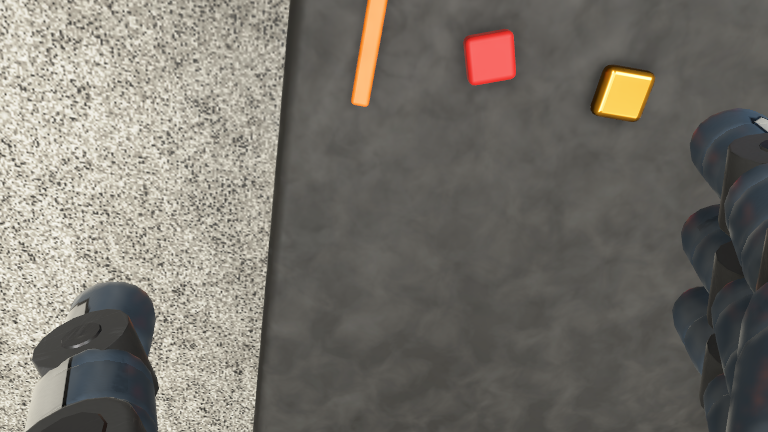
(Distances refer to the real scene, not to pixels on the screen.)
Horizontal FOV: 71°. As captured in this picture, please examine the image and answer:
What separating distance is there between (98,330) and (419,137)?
18.04 inches

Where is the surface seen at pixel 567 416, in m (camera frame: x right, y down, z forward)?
(0.249, 0.272, 0.726)

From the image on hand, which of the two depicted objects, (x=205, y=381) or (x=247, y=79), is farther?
(x=205, y=381)

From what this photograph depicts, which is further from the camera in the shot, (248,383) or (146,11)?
(248,383)

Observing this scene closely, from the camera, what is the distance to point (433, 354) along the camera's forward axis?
67.7cm

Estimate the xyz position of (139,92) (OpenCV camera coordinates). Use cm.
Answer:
(-59.6, -30.1, 130.7)

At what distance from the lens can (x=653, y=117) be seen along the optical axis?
542 mm

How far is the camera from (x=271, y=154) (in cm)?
138.0

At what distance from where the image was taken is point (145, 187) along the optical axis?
1419 millimetres

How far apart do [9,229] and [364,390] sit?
50.36 inches

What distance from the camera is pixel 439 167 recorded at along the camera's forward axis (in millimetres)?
564

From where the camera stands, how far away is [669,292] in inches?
25.07

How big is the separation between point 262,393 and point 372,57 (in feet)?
1.507

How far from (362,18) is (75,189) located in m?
1.225

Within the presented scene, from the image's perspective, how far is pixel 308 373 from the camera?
2.263 ft

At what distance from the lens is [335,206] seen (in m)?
0.584

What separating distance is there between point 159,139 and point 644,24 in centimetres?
118.3

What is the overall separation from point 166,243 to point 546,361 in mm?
1155

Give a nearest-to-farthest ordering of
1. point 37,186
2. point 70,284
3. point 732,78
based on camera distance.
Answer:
point 732,78 < point 37,186 < point 70,284

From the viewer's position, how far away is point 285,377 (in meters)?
0.692

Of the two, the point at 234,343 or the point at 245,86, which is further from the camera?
the point at 234,343

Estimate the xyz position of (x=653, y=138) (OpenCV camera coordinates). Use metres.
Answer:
(0.277, -0.080, 0.552)

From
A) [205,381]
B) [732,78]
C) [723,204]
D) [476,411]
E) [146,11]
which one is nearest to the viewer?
[723,204]
